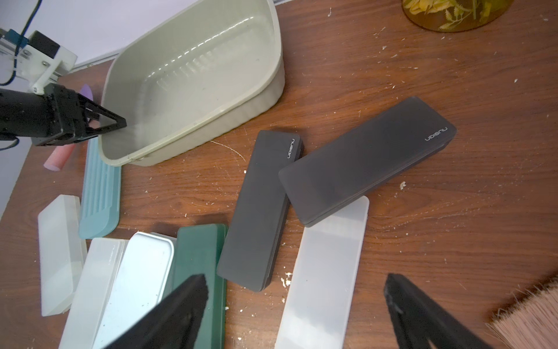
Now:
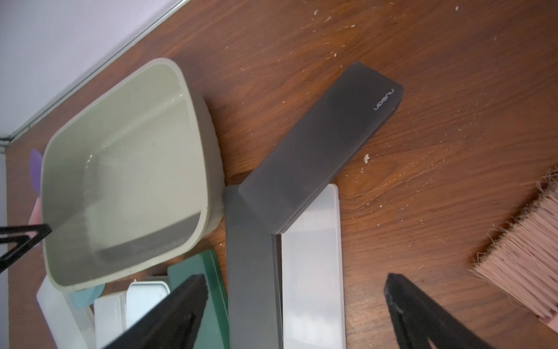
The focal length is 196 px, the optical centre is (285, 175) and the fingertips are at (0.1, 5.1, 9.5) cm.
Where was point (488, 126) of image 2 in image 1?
[529, 191]
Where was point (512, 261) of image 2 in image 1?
[535, 328]
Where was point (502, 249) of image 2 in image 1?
[526, 312]
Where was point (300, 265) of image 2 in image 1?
[315, 266]
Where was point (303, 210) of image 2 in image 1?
[335, 211]
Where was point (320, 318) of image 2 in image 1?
[320, 326]
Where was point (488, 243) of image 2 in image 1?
[510, 302]
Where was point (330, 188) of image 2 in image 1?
[363, 201]
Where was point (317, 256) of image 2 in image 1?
[333, 263]
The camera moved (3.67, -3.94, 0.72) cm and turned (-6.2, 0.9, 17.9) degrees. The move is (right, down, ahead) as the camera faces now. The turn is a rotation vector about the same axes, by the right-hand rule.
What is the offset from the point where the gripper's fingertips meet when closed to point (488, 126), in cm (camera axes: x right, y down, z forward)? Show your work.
In image 1: (529, 191)
Lens distortion: small, but non-square pixels can throw off triangulation
Estimated depth ≈ 19.9 cm
Right of the camera ≈ 20.7 cm
Down from the camera ≈ -4.6 cm
From the fingertips = (right, down, depth) − fingertips = (20.7, -4.6, 19.9) − (0.1, 5.1, 9.5) = (20.6, -9.7, 10.4) cm
Between the fingers? no
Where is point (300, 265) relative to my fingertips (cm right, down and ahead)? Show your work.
In image 1: (315, 266)
Lens distortion: small
Corrected for the turn = (315, 266) rotated by (6.2, -0.9, -17.9) degrees = (333, 229)
Shift in y = 229 − 265 = -36 px
Pixels from centre = 229 − 175 = 54 px
Depth = (focal length × move down − pixels from centre × move ahead) ÷ shift = (196 × (-3.94) − 54 × 0.72) ÷ (-36) = (-772.24 − 38.88) ÷ (-36) = -811.12 ÷ (-36) = 22.5 cm
Right of the camera ≈ 1.7 cm
Down from the camera ≈ 9.7 cm
From the fingertips = (right, down, depth) − fingertips = (1.7, 9.7, 22.5) − (0.1, 5.1, 9.5) = (1.6, 4.6, 13.0) cm
Between the fingers? no
